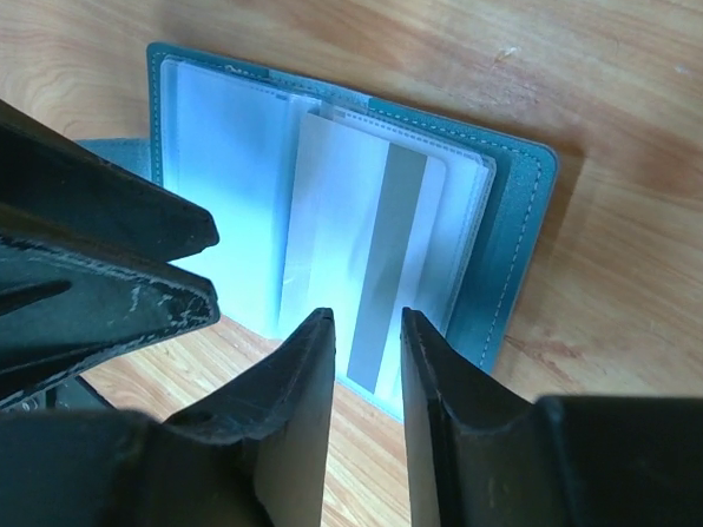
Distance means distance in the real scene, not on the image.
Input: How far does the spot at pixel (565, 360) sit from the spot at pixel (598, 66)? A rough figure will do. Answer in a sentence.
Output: The estimated distance from the spot at pixel (565, 360) to the spot at pixel (598, 66) is 3 inches.
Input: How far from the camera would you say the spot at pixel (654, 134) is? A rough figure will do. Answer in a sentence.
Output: In camera coordinates, the spot at pixel (654, 134) has a depth of 5 inches.
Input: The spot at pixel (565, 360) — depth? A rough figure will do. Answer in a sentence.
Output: The z-distance from the camera to the spot at pixel (565, 360) is 6 inches.
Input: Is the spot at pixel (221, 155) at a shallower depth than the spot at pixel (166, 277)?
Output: No.
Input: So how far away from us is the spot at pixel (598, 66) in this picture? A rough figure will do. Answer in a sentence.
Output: The picture puts the spot at pixel (598, 66) at a depth of 5 inches.
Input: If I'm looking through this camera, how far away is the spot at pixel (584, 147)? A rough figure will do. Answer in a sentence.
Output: The spot at pixel (584, 147) appears at a camera distance of 5 inches.
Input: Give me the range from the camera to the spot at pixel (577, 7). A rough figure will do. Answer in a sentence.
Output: As far as I can tell, the spot at pixel (577, 7) is 5 inches from the camera.
